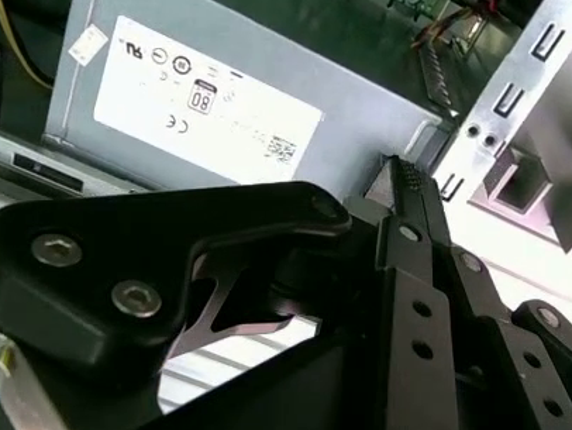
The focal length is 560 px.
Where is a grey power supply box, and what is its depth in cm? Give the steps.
Position in the image: (219, 64)
Endpoints: (67, 30), (431, 105)
Apparent size = √((431 − 67)² + (105 − 30)²) = 372 px
True size ≈ 13.2 cm
Distance from the camera = focal length × true size / apparent size = 560 × 13.2 / 372 = 19.9 cm
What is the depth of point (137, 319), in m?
0.07
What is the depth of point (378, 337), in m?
0.08
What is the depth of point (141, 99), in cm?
20.6
